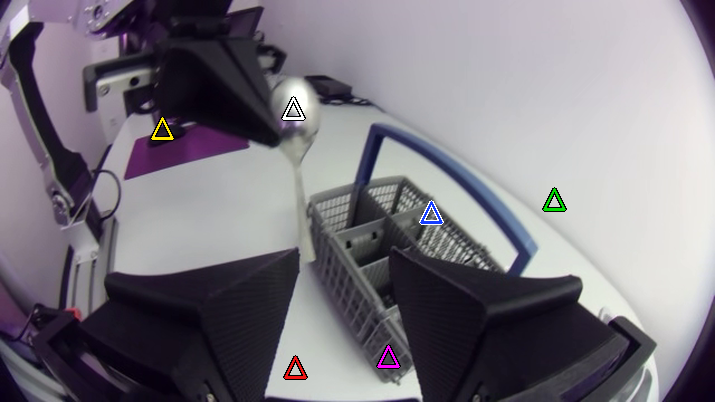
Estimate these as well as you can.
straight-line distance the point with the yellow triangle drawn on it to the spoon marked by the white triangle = 69.4 cm
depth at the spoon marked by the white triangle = 11.9 cm
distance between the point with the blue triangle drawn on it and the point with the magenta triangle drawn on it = 19.4 cm
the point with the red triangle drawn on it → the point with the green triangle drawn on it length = 67.4 cm
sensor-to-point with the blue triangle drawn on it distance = 32.6 cm
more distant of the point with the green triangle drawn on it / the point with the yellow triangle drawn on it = the point with the yellow triangle drawn on it
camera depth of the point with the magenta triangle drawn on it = 20.0 cm
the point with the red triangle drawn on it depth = 23.1 cm
